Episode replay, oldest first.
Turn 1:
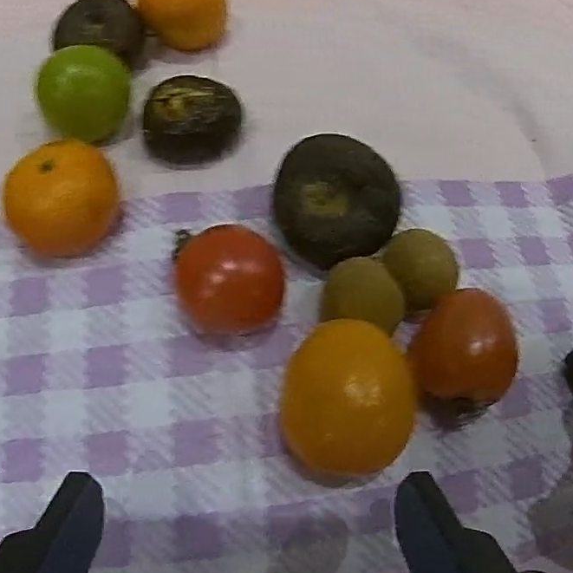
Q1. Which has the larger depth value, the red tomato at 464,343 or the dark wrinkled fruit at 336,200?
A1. dark wrinkled fruit

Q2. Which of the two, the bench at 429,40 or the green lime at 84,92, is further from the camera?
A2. bench

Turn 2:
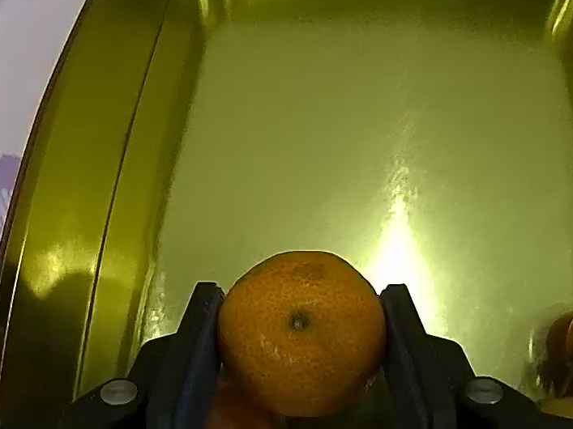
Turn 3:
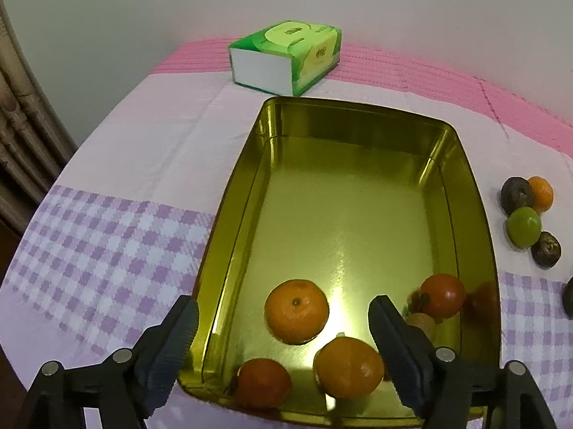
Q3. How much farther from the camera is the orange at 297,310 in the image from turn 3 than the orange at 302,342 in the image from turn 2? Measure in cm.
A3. 5.4

